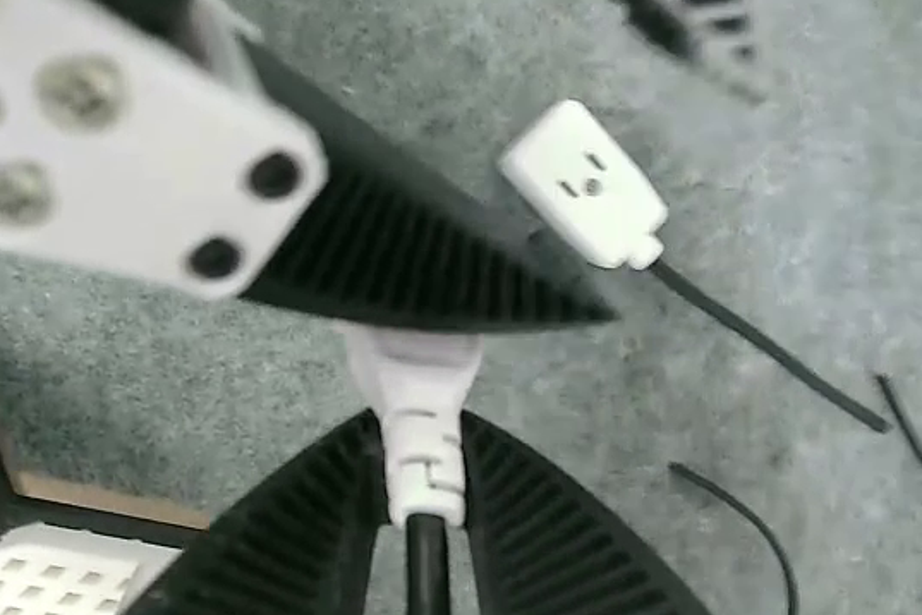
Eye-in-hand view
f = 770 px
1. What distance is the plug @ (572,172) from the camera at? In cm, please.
24.5 centimetres
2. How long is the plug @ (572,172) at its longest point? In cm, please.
6.0 centimetres
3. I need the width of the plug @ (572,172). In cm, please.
3.2 centimetres
